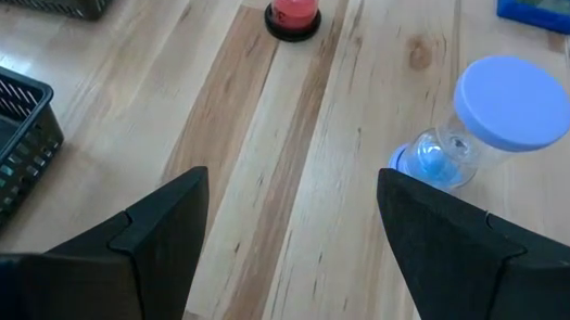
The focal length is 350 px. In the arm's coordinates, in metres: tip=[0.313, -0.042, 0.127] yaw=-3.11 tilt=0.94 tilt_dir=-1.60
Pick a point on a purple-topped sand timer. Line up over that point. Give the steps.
Purple-topped sand timer: at (508, 118)
Spot straight below the gripper: (263, 271)
Offset right in the picture ≈ 0.091 m
Offset up in the picture ≈ 0.037 m
Picture right, in the arm's axes = (cos(yaw), sin(yaw)) = (cos(-3.11), sin(-3.11)) = (-1.000, -0.032)
Picture up, in the arm's axes = (-sin(yaw), cos(yaw)) = (0.032, -1.000)
Move = offset right × picture right + offset up × picture up = 0.091 × (-1.000, -0.032) + 0.037 × (0.032, -1.000) = (-0.090, -0.040) m
New position = tip + move = (0.313, -0.042) + (-0.090, -0.040) = (0.223, -0.082) m
Length of the move = √((-0.090)² + (-0.040)²) = 0.098 m
Lined up already (within 0.02 m)? 0.098 ≥ 0.02, so no
